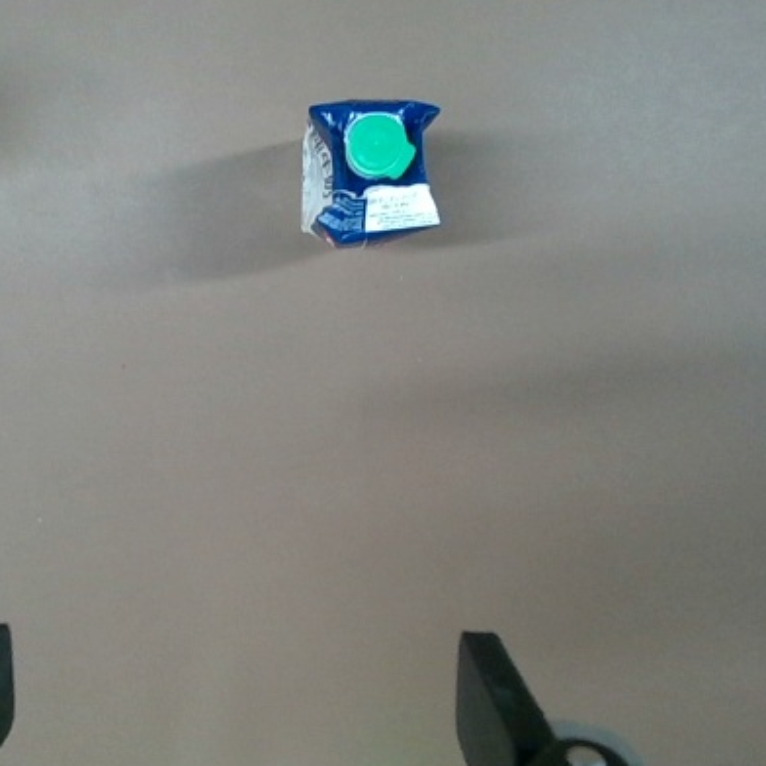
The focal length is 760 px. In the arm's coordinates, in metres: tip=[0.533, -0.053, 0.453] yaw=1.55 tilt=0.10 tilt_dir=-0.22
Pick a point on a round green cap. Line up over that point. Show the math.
Round green cap: at (380, 149)
Spot straight below the gripper: (282, 359)
Gap right in the image: about 0.057 m
Gap up in the image: about 0.137 m
Image right, in the arm's axes = (cos(yaw), sin(yaw)) = (cos(1.55), sin(1.55)) = (0.021, 1.000)
Image up, in the arm's axes = (-sin(yaw), cos(yaw)) = (-1.000, 0.021)
Move = gap right * image right + gap up * image up = 0.057 * (0.021, 1.000) + 0.137 * (-1.000, 0.021) = (-0.136, 0.060) m
Target = tip + move = (0.533, -0.053) + (-0.136, 0.060) = (0.397, 0.007) m
Distance to move = sqrt((-0.136)^2 + 0.060^2) = 0.149 m
Lined up before moving (within 0.02 m)? 0.149 >= 0.02, so no
